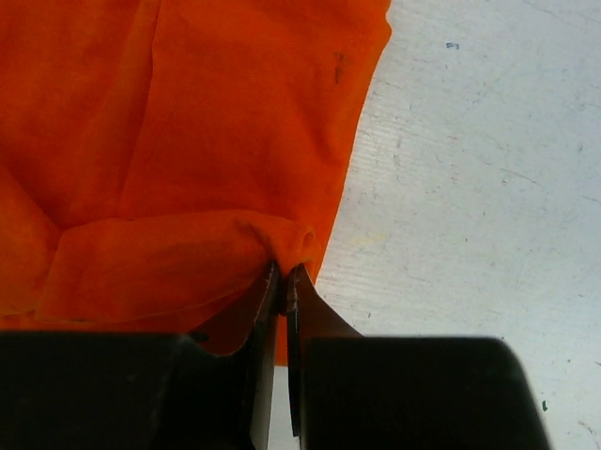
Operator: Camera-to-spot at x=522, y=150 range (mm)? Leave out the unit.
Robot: 201
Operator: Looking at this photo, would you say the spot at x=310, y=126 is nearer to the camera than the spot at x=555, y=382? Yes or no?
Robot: yes
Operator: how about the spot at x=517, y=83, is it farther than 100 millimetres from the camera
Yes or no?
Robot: yes
